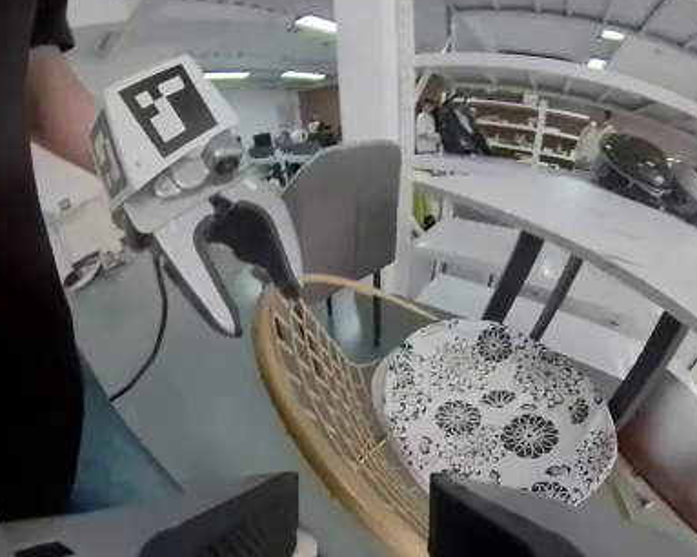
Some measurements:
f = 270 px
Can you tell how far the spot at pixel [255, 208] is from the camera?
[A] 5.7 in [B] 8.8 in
B
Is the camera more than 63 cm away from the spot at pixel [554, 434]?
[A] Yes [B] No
B
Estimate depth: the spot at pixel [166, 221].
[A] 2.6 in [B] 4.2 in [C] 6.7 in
C
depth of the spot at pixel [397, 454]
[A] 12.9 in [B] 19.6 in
A
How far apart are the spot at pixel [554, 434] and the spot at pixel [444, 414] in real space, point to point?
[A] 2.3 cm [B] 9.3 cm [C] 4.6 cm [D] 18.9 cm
D
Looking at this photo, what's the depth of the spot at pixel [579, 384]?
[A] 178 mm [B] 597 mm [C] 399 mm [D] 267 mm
C
